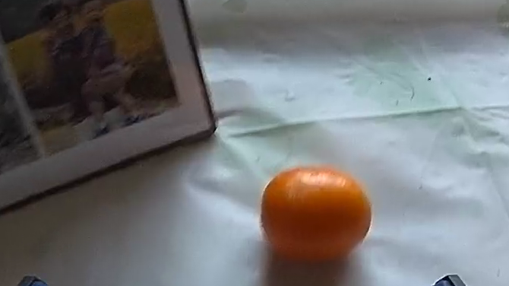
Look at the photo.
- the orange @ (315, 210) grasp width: 41 mm
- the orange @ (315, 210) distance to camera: 163 mm
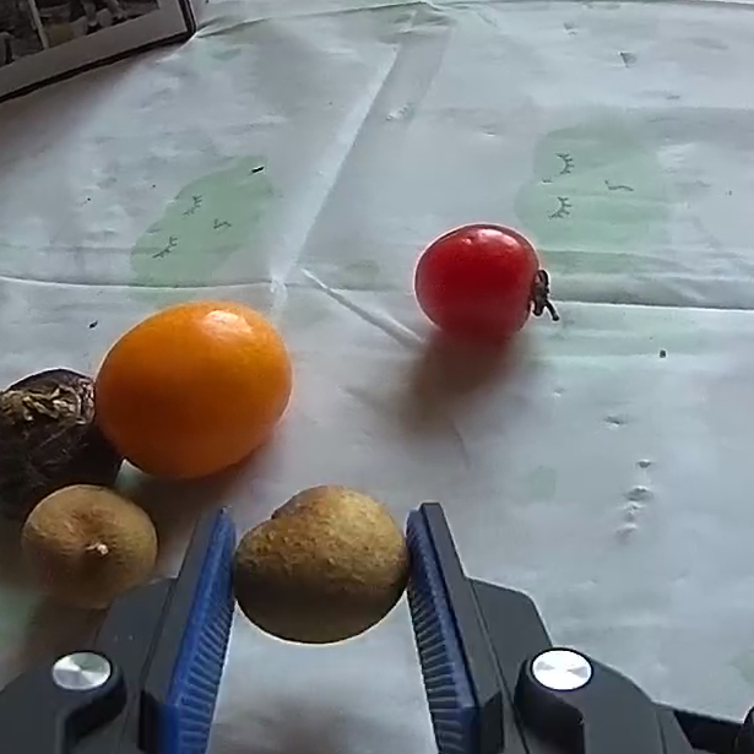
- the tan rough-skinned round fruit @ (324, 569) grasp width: 27 mm
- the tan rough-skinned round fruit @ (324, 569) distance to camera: 107 mm
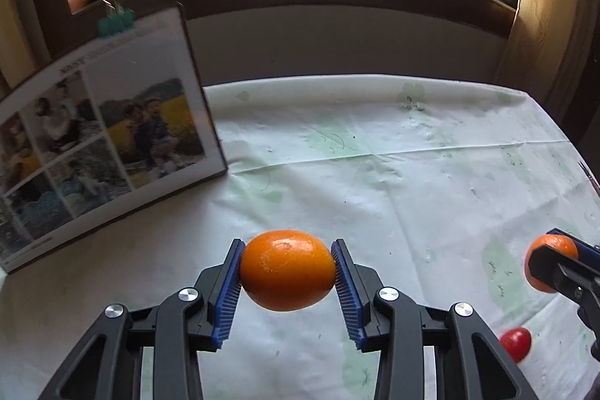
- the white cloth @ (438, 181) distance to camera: 201 mm
